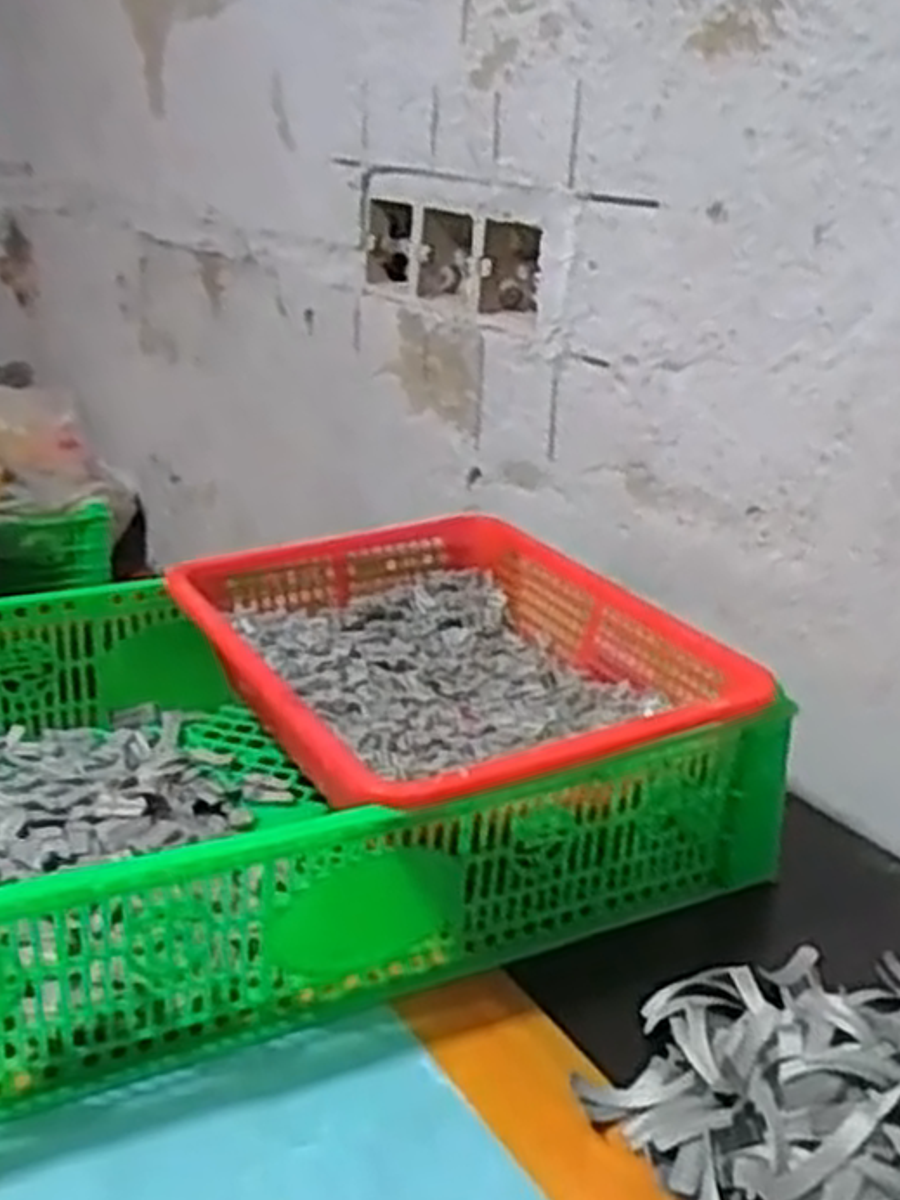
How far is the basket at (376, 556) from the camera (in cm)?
70.9
